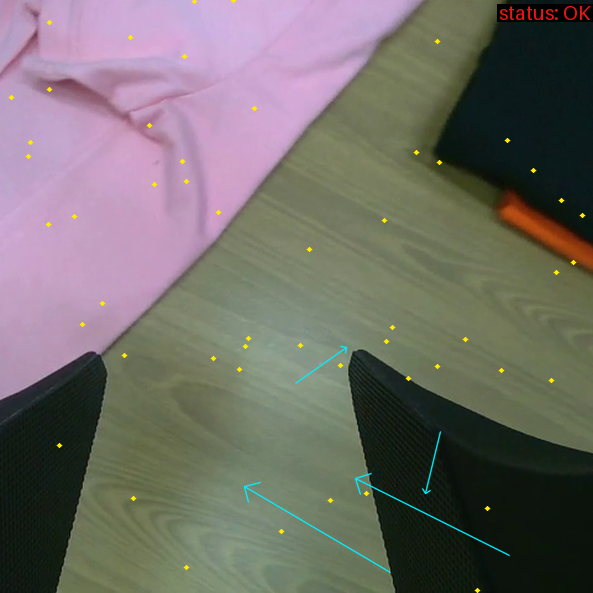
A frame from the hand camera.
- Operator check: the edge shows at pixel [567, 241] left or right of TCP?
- Right
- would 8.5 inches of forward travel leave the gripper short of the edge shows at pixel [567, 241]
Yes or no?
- No
